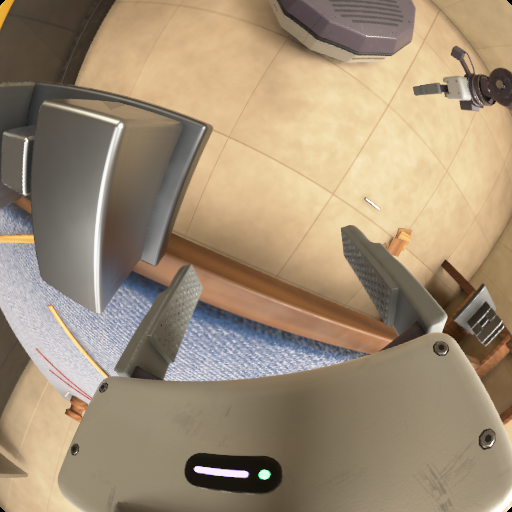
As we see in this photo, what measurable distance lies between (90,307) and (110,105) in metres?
0.122

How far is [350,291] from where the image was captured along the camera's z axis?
117.2 cm

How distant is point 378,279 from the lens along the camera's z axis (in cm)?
8.2

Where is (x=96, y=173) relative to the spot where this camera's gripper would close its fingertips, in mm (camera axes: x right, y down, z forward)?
(-72, -36, -79)

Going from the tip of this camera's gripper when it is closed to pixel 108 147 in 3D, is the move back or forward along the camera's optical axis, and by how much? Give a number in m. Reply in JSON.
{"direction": "back", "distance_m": 0.084}

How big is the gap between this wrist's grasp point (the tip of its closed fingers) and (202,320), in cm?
15.3

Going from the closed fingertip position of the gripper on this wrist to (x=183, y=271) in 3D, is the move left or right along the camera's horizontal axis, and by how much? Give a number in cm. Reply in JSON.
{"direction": "left", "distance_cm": 5.7}

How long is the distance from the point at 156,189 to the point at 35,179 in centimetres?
8.3

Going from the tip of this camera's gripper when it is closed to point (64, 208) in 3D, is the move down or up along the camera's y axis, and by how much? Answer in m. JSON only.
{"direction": "up", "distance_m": 0.026}

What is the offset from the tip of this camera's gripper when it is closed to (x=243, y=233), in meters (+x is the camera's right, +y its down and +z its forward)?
(-0.065, -0.106, 0.840)

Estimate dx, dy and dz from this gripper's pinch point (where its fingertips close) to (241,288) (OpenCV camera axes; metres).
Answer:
(-0.025, 0.035, 0.106)

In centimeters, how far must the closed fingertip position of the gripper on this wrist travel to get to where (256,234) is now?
84.9

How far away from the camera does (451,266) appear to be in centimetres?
98.3

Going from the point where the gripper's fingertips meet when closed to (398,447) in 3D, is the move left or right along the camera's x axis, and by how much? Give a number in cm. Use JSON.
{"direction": "right", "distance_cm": 1.6}

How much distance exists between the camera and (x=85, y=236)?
8.2cm

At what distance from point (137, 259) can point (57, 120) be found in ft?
0.412

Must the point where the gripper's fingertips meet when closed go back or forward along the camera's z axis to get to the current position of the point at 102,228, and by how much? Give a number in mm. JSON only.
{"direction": "back", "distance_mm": 64}

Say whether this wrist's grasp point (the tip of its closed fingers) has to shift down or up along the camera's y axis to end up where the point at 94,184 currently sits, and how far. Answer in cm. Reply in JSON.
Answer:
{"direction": "up", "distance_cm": 3.3}

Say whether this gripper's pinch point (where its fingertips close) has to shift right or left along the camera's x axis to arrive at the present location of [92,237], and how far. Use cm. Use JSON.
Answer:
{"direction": "left", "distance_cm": 8.5}

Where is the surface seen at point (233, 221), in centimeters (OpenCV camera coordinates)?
(-10.1, -15.4, 95.5)
